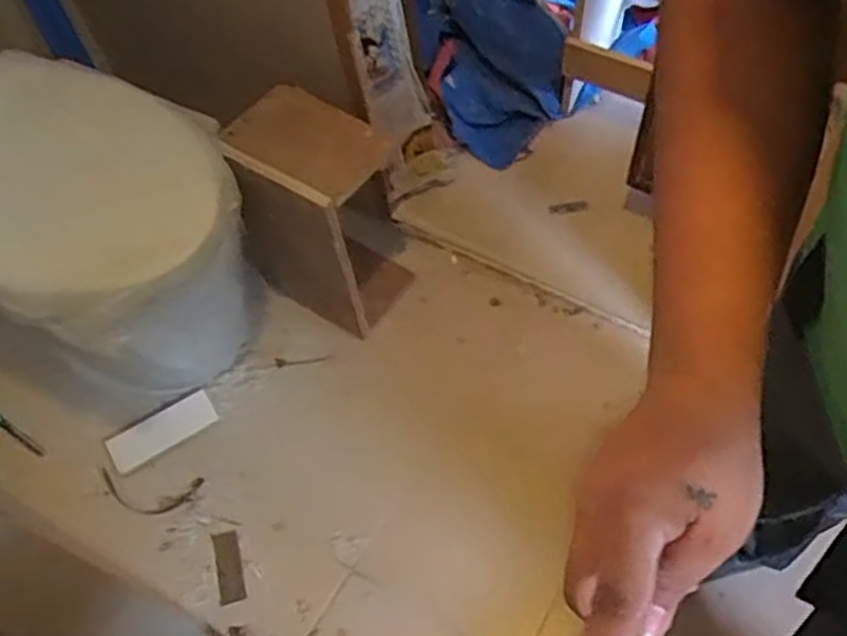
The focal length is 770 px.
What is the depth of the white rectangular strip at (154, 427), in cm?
133.0
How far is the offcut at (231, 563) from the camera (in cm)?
123.2
